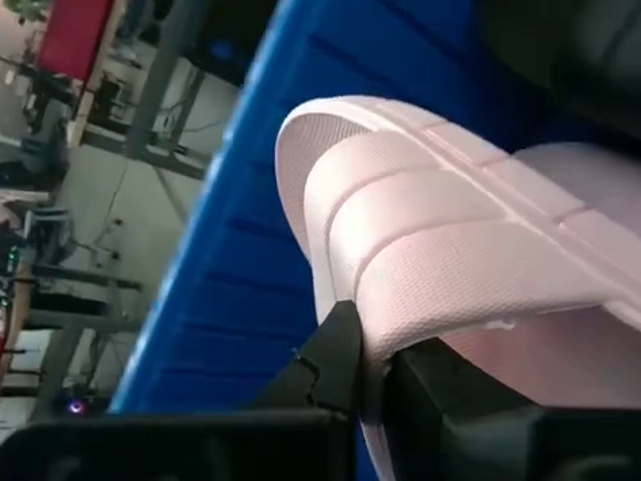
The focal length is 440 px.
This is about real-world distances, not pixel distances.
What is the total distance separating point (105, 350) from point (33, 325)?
57.9cm

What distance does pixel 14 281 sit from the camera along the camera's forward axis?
2908 mm

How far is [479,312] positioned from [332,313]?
1.23 inches

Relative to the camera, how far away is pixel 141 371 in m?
0.237

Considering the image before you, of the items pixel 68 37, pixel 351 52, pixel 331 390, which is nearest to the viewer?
pixel 331 390

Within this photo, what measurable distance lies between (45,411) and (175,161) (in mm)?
1882

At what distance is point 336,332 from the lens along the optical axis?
86mm

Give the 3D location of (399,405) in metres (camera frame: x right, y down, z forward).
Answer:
(0.014, 0.028, 0.075)

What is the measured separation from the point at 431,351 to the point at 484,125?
0.730 feet

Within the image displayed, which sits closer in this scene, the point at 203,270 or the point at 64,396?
the point at 203,270

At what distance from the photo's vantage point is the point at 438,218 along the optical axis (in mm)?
101

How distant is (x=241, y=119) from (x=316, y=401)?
166 millimetres

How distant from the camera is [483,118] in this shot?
0.262 metres

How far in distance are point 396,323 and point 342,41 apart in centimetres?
16.3

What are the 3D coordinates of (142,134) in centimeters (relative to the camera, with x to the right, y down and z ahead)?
(-105.8, -63.1, 262.4)

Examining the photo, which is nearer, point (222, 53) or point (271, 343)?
point (271, 343)

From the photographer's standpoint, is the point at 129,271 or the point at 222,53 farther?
the point at 129,271

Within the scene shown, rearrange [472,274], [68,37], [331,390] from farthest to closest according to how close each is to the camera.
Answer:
[68,37] → [472,274] → [331,390]

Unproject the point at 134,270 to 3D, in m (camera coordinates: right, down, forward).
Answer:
(-1.547, 0.248, 3.661)

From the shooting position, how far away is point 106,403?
306.7cm

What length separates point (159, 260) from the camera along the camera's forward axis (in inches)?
130.13

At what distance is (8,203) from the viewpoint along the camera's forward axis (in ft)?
12.885

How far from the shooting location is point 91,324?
2877 millimetres
